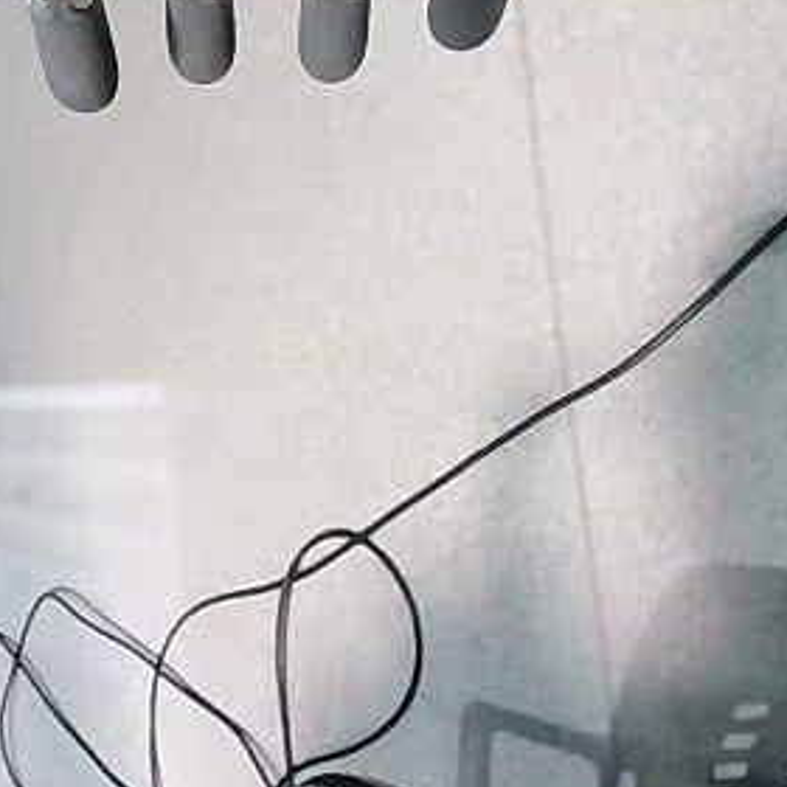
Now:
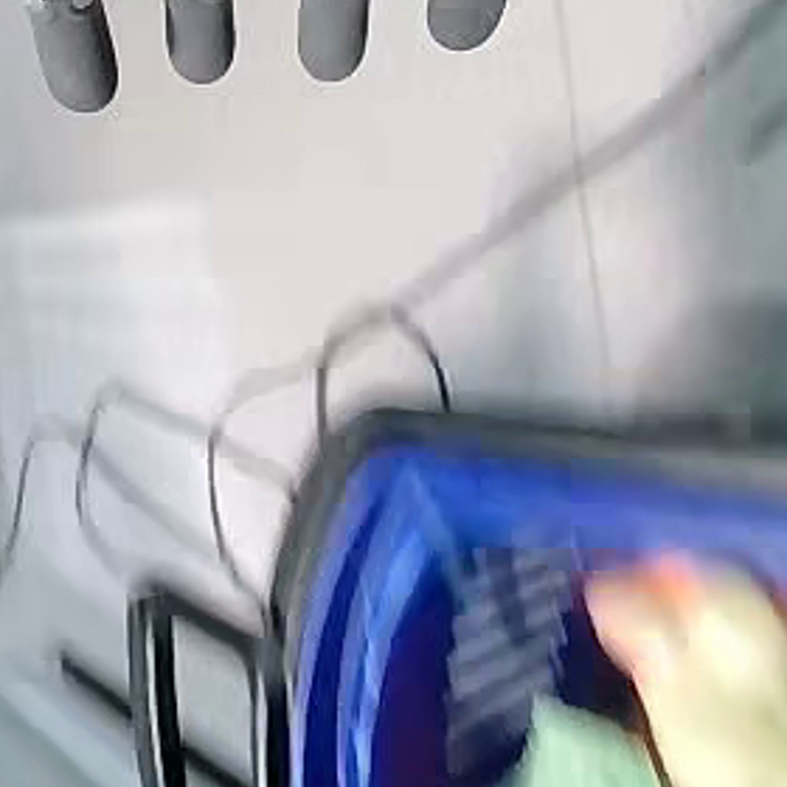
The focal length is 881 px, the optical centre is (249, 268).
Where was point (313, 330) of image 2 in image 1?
[276, 544]
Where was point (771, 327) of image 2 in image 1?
[784, 594]
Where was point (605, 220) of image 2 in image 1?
[596, 456]
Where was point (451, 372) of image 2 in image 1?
[426, 610]
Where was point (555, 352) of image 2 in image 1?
[542, 599]
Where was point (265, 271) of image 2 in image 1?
[227, 473]
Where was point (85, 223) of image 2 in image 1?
[41, 404]
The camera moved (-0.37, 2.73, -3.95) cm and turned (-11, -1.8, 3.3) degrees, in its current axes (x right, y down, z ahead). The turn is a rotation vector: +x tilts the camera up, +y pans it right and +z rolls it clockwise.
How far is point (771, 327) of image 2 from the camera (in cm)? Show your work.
Same point in image 1: (784, 594)
Lens distortion: small
Without the rotation = (784, 594) rotated by (11, 1.8, -3.3) degrees = (809, 386)
Shift in y = 386 - 327 = 59 px
Pixels from centre = 386 - 268 = 118 px
Depth = (focal length × move down - pixels from centre × move ahead) / shift = (881 × 2.73 - 118 × (-3.95)) / 59 = (2405.13 - (-466.1)) / 59 = 2871.23 / 59 = 48.7 cm
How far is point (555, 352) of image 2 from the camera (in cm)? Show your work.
Same point in image 1: (542, 599)
Lens distortion: small
Without the rotation = (542, 599) rotated by (11, 1.8, -3.3) degrees = (571, 402)
Shift in y = 402 - 352 = 50 px
Pixels from centre = 402 - 268 = 134 px
Depth = (focal length × move down - pixels from centre × move ahead) / shift = (881 × 2.73 - 134 × (-3.95)) / 50 = (2405.13 - (-529.3)) / 50 = 2934.43 / 50 = 58.7 cm
